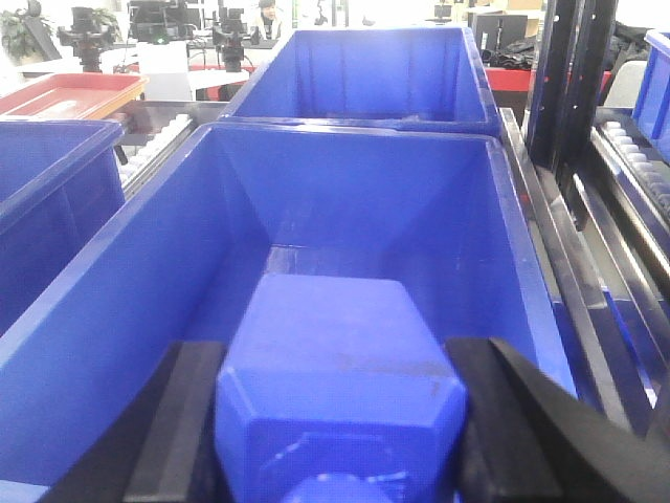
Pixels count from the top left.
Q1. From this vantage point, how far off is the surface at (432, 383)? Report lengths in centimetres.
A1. Somewhere near 8.3 centimetres.

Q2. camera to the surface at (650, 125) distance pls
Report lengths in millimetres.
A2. 956 millimetres from the camera.

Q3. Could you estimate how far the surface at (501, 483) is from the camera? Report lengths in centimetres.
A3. 7.0 centimetres, roughly.

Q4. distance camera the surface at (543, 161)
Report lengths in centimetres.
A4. Close to 92.9 centimetres.

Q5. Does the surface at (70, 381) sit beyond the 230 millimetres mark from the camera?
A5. Yes

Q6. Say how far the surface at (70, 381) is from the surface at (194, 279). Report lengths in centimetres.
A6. My estimate is 21.3 centimetres.

